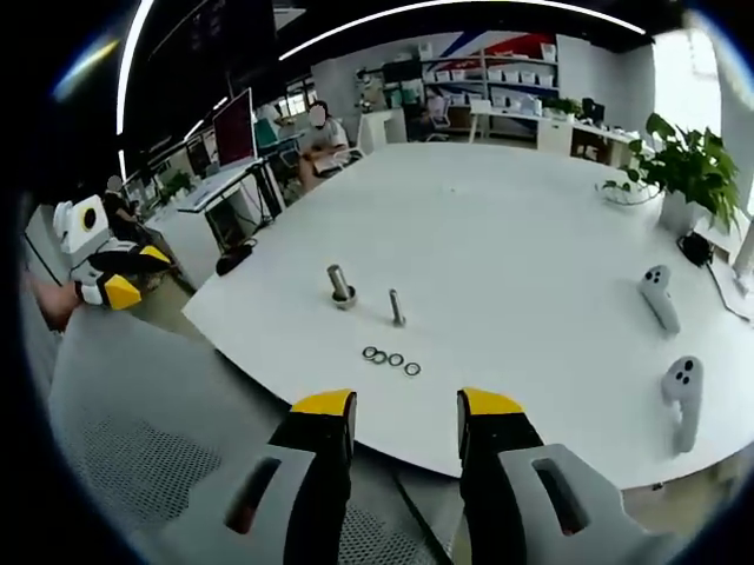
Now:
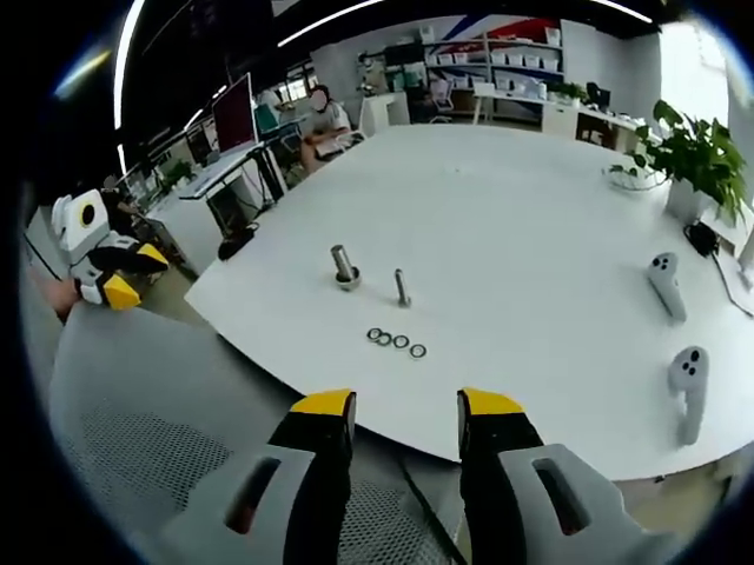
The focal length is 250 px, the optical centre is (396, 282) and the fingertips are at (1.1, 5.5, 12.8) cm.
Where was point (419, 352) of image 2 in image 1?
[413, 370]
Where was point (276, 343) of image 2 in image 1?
[272, 359]
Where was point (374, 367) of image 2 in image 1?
[369, 384]
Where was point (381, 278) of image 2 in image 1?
[376, 298]
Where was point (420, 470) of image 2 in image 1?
[414, 484]
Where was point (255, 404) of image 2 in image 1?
[250, 418]
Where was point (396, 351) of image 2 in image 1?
[391, 369]
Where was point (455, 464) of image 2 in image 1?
[449, 478]
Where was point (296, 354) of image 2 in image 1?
[292, 371]
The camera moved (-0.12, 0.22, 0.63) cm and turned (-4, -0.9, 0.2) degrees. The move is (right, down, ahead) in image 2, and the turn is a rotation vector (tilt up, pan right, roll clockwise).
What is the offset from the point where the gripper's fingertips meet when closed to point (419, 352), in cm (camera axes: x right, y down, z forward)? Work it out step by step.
Same point in image 1: (413, 370)
Lens distortion: small
With the camera's turn undone = (413, 370) rotated by (4, 0.9, -0.2) degrees = (417, 351)
Disparity in x = 417 - 419 = -2 px, too small to triangulate
Depth by eye ≈ 27.3 cm
Right of the camera ≈ 2.6 cm
Down from the camera ≈ 7.8 cm
Offset = (right, down, depth) - fingertips = (2.6, 7.8, 27.3) - (1.1, 5.5, 12.8) = (1.5, 2.3, 14.5) cm
Between the fingers? no
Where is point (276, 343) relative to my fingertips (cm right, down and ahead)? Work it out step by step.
Same point in image 1: (272, 359)
Lens distortion: too large to triangulate
Depth by eye ≈ 31.3 cm
Right of the camera ≈ -16.8 cm
Down from the camera ≈ 8.5 cm
Offset = (right, down, depth) - fingertips = (-16.8, 8.5, 31.3) - (1.1, 5.5, 12.8) = (-17.9, 3.0, 18.5) cm
Between the fingers? no
